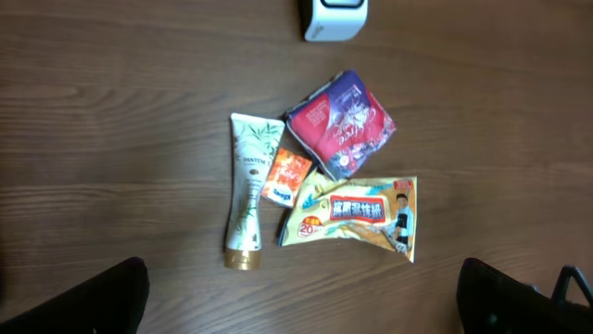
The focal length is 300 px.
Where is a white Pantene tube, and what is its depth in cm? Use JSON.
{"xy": [256, 130], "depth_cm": 42.7}
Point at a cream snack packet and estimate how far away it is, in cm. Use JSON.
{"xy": [361, 209], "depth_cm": 46.2}
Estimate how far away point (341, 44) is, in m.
0.501
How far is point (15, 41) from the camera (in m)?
0.357
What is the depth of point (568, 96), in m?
0.697
